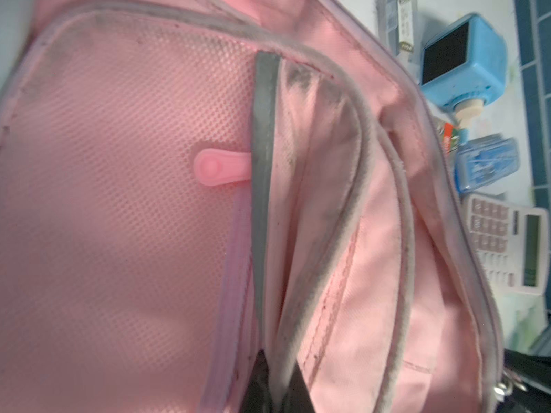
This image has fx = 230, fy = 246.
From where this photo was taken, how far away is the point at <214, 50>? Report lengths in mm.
Roughly 100 millimeters from the viewpoint.

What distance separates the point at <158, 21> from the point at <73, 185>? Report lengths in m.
My estimate is 0.069 meters.

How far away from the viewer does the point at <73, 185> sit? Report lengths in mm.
90 millimeters.

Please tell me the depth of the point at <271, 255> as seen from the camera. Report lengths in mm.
That's 93 millimeters.

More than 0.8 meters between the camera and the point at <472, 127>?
no

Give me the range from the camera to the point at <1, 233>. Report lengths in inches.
The camera is 3.3 inches from the point at <1, 233>.

